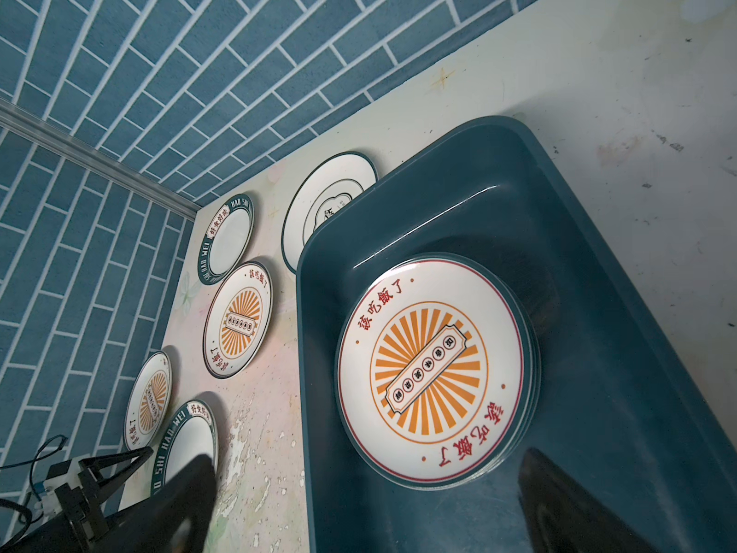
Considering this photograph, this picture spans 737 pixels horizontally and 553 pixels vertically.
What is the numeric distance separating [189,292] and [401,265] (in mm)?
563

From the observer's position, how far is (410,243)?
0.348m

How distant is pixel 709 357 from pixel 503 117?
20.4cm

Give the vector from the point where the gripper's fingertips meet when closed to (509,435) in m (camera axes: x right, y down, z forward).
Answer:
(0.096, 0.044, 0.111)

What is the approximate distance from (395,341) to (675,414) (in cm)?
18.5

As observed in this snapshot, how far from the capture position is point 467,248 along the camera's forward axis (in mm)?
309

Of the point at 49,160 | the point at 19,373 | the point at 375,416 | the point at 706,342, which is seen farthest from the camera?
the point at 49,160

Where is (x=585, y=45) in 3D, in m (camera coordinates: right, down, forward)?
(0.211, -0.211, 0.317)

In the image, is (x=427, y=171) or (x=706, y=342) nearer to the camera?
(x=706, y=342)

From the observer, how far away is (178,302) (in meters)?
0.686

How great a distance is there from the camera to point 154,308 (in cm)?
72.0

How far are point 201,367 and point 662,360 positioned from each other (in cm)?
60.2

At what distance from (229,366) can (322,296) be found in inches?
9.53

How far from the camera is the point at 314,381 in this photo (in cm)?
29.3

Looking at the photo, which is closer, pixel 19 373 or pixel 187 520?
pixel 187 520

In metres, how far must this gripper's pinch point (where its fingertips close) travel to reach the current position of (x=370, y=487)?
0.225

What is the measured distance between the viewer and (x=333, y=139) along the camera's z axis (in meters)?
0.525

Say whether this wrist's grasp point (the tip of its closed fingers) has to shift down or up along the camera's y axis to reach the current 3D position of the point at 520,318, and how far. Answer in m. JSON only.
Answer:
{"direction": "up", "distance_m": 0.026}

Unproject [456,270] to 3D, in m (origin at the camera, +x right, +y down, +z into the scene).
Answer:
(0.074, -0.004, 0.266)

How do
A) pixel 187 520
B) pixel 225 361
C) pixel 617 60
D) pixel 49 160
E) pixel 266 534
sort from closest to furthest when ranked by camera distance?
pixel 187 520 → pixel 617 60 → pixel 266 534 → pixel 225 361 → pixel 49 160

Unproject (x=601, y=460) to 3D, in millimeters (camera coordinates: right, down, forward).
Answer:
(155, 115, 205)

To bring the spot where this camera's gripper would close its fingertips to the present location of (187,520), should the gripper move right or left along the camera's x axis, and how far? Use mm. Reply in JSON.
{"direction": "left", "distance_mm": 43}

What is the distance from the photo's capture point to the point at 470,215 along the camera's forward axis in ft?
1.039

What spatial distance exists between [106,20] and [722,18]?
679 mm

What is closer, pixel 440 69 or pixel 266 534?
pixel 266 534

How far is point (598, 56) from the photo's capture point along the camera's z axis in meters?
0.306

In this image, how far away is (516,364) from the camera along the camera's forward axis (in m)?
0.217
